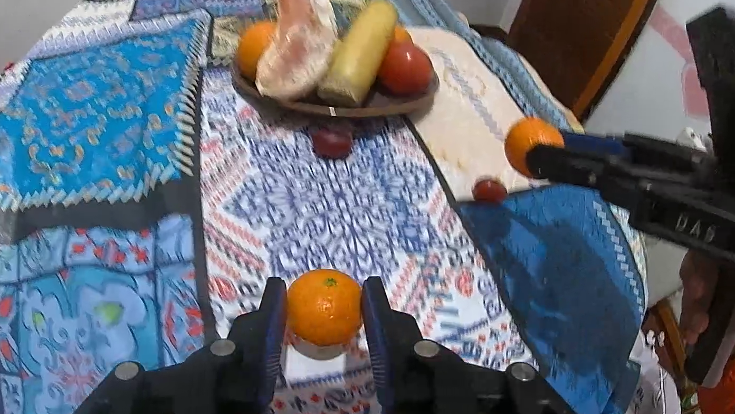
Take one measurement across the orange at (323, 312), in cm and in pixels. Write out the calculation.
Actual size ≈ 3.1 cm
Edges: (323, 269), (323, 346)
Size in the image = 346 − 269 = 77 px
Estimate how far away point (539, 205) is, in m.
0.239
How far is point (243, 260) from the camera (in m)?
0.177
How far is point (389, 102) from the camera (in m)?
0.263
